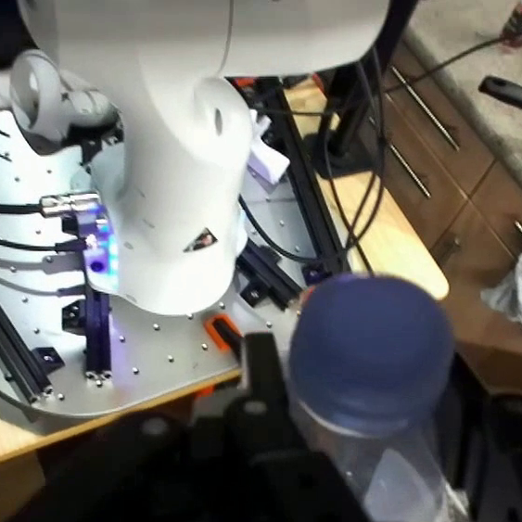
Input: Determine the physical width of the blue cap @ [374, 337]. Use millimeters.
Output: ~33 mm
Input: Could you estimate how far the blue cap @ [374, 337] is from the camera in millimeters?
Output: ~138 mm
